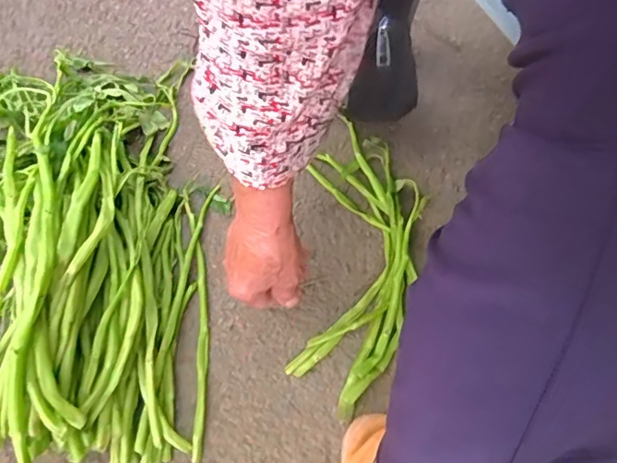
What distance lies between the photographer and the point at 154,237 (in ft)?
1.78

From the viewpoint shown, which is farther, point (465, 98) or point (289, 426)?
point (465, 98)

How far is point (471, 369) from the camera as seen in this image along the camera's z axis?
22.2cm

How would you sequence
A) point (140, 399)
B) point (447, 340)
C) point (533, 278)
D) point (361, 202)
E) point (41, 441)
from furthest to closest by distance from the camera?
point (361, 202) > point (140, 399) > point (41, 441) > point (447, 340) > point (533, 278)

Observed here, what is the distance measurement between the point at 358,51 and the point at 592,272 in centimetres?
22.5

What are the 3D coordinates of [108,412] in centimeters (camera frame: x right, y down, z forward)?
(-17.4, 15.8, 45.8)

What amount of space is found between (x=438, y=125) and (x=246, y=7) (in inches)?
16.59

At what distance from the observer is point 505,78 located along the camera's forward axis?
67.3 cm

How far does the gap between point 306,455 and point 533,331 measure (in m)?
0.36

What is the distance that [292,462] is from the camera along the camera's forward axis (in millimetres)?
492

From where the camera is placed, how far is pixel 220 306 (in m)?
0.55

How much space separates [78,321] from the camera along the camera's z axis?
0.45 metres

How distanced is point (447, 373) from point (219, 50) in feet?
0.73

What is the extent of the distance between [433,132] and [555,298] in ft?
1.65

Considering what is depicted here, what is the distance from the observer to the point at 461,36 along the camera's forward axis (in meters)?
0.70

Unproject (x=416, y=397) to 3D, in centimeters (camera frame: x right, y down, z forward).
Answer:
(5.5, 8.5, 27.0)

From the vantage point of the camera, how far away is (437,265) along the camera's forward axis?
23.4cm

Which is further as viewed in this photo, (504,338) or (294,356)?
(294,356)

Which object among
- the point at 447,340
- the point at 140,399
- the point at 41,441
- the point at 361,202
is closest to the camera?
the point at 447,340

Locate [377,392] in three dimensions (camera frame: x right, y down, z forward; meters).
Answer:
(0.068, 0.158, 0.517)

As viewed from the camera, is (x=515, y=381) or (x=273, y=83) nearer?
(x=515, y=381)

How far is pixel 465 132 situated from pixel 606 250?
51.9 centimetres

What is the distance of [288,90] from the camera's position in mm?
329
